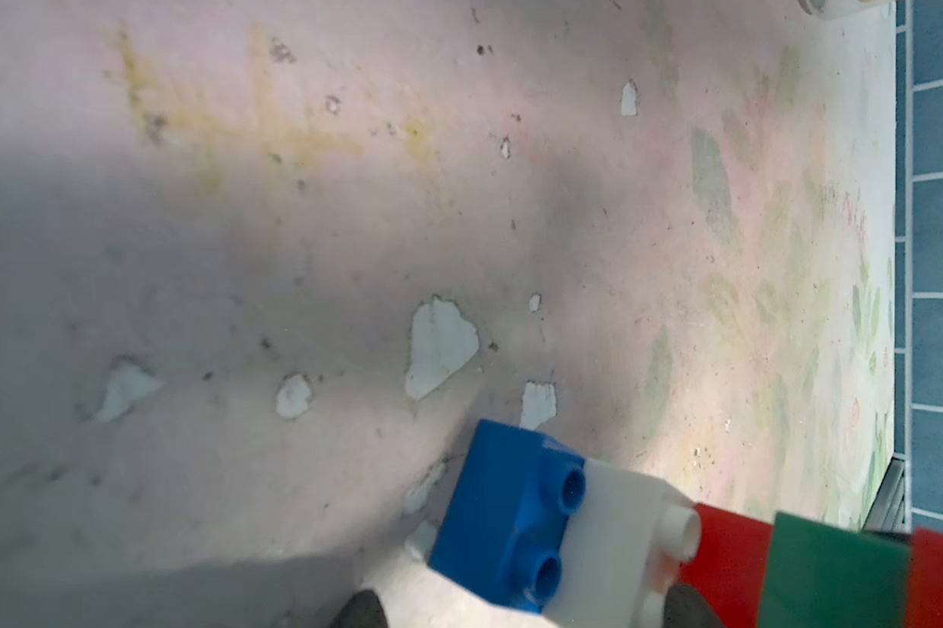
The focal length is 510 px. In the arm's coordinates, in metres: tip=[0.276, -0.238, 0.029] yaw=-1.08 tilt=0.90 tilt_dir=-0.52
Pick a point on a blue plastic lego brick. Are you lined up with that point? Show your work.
Blue plastic lego brick: pixel (518, 488)
Where the gripper would land if lowered straight down: (508, 587)
Offset right in the image ≈ 0.004 m
Offset up in the image ≈ 0.017 m
Image right, in the arm's axes = (cos(yaw), sin(yaw)) = (cos(-1.08), sin(-1.08)) = (0.471, -0.882)
Image up, in the arm's axes = (-sin(yaw), cos(yaw)) = (0.882, 0.471)
Move = offset right · image right + offset up · image up = 0.004 · (0.471, -0.882) + 0.017 · (0.882, 0.471) = (0.017, 0.004) m
Goal = tip + move = (0.276, -0.238) + (0.017, 0.004) = (0.293, -0.234) m
Distance to move = √(0.017² + 0.004²) = 0.017 m
Lined up (within 0.02 m)? 0.017 < 0.02, so yes
